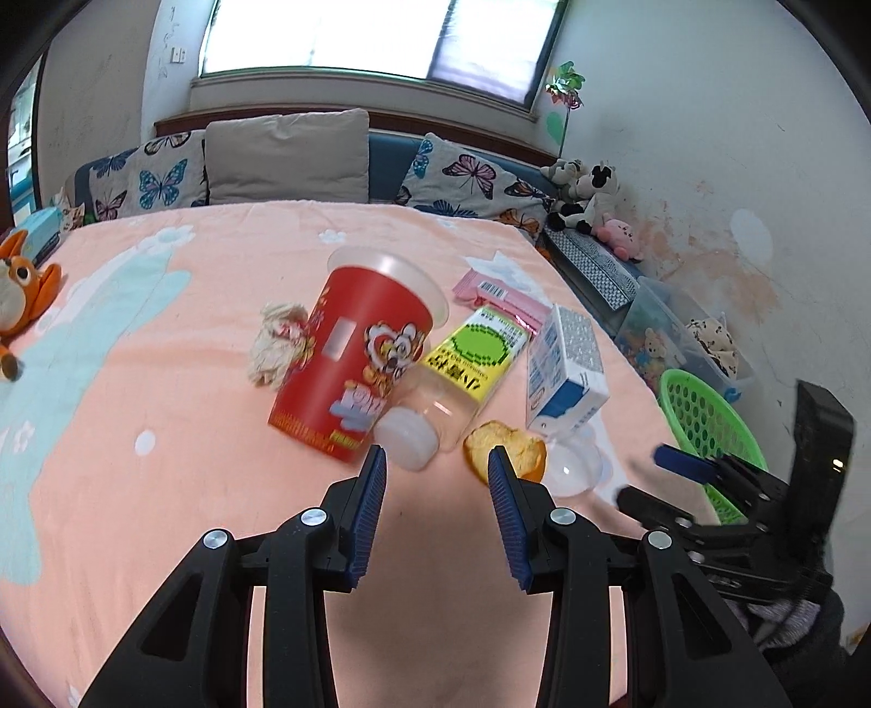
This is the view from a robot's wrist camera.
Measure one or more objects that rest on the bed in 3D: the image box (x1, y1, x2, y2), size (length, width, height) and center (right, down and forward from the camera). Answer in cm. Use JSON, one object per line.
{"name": "red paper bucket", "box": [269, 247, 448, 461], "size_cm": [9.8, 7.5, 10.3], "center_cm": [-4.7, 1.2, 19.3]}

